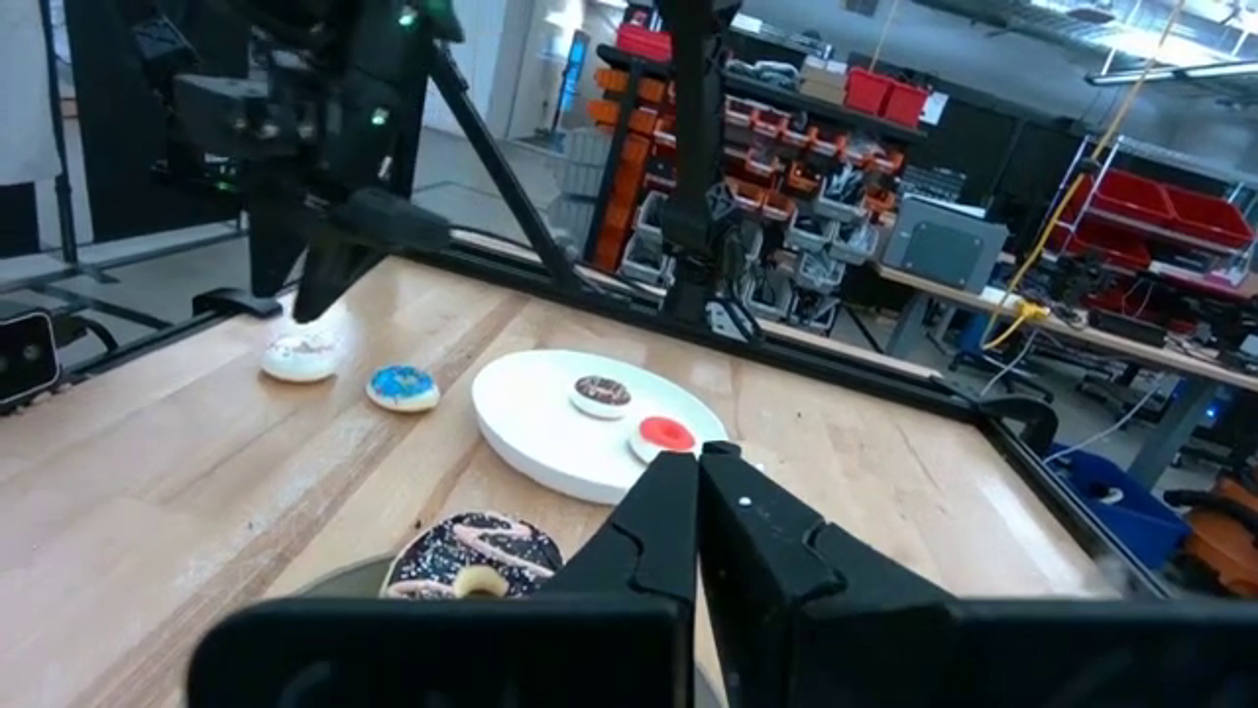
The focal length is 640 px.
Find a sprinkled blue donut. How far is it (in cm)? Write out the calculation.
Position in the image: (400, 382)
Endpoints: (372, 383), (433, 383)
Apparent size = 433 - 372 = 61 px
Real size ~ 4.1 cm
Distance = focal length * real size / apparent size = 640 * 4.1 / 61 = 43.0 cm
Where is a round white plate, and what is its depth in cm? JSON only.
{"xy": [565, 445], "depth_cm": 43.5}
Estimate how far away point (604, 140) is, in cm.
239.1
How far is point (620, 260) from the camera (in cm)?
245.7
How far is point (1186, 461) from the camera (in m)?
3.00
